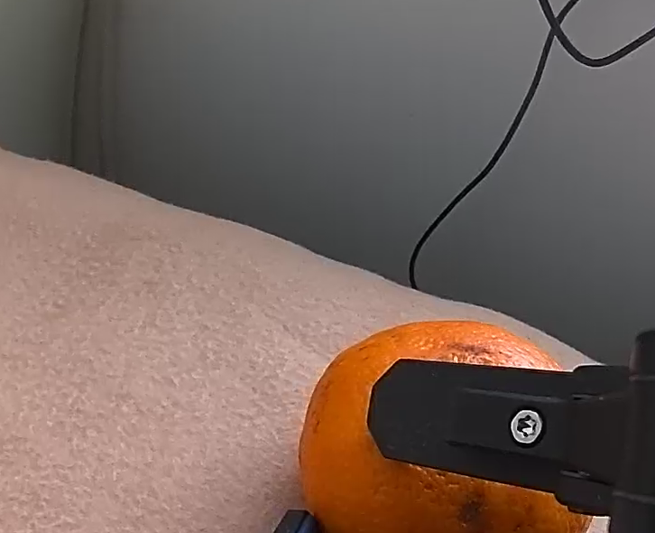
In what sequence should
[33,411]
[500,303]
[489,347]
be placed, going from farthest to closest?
1. [500,303]
2. [33,411]
3. [489,347]

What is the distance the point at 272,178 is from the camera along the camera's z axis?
13.94 inches

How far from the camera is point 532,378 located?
0.079 m

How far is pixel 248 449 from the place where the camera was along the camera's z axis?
149mm

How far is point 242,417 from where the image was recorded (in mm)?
156

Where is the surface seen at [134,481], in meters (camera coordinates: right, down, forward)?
(-0.054, 0.053, 0.134)

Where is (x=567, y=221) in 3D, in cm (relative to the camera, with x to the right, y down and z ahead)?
(14.6, -3.1, 32.2)

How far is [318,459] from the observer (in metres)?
0.114

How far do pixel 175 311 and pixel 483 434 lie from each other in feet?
0.399

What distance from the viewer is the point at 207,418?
0.153m

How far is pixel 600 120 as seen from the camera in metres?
0.279

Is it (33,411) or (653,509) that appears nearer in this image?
(653,509)

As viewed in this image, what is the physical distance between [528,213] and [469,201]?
0.122 feet

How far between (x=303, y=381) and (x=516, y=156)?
203 millimetres

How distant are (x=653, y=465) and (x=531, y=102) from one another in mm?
277

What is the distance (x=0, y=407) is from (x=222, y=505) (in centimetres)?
7.2

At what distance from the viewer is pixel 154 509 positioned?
0.130 meters

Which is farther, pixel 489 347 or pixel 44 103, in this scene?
pixel 44 103

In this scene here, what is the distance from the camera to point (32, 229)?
0.183 metres

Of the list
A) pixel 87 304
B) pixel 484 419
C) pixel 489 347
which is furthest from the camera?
pixel 87 304

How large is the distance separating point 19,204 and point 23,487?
0.109 m

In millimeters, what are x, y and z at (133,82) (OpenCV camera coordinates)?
(-131, -122, 337)
